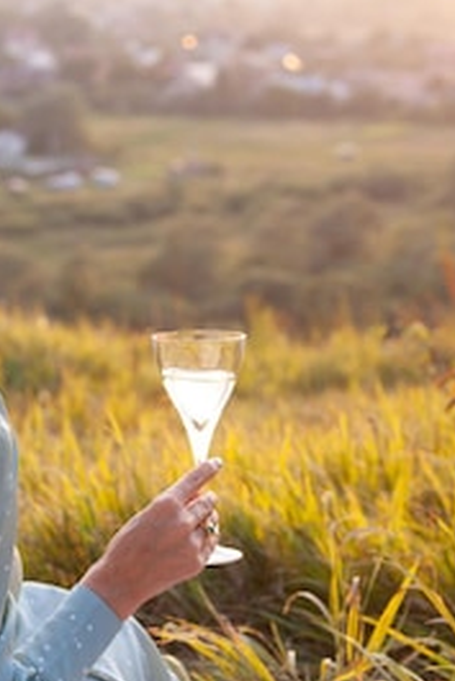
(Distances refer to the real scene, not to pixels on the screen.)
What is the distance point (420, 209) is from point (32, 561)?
1519 inches

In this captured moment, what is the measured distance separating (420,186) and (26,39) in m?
21.5

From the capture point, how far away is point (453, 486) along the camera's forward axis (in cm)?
444

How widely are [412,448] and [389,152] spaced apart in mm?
44374

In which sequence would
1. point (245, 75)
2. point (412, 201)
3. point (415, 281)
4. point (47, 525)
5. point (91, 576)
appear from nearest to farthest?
point (91, 576) → point (47, 525) → point (415, 281) → point (412, 201) → point (245, 75)

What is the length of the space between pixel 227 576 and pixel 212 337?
1.79m

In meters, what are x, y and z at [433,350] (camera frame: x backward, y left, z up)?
(-8.43, -0.98, -0.05)

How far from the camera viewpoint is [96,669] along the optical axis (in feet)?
9.66

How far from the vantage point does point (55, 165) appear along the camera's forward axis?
4602 cm

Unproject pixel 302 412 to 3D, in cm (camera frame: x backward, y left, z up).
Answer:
(-745, -31, -30)

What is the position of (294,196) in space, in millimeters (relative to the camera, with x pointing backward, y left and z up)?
(-44043, -1643, 3531)

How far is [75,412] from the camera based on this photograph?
699 cm

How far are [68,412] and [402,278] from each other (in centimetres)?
2875

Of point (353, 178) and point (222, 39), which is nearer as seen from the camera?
point (353, 178)

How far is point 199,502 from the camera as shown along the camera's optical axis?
95.1 inches

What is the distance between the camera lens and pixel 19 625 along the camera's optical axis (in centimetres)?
279

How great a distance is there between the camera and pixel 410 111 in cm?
5293

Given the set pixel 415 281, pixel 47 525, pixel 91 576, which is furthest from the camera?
pixel 415 281

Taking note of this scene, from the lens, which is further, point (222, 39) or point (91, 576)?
point (222, 39)

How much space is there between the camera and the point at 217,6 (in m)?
71.9

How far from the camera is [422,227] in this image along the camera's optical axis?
39.5 metres

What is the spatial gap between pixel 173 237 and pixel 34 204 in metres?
5.96
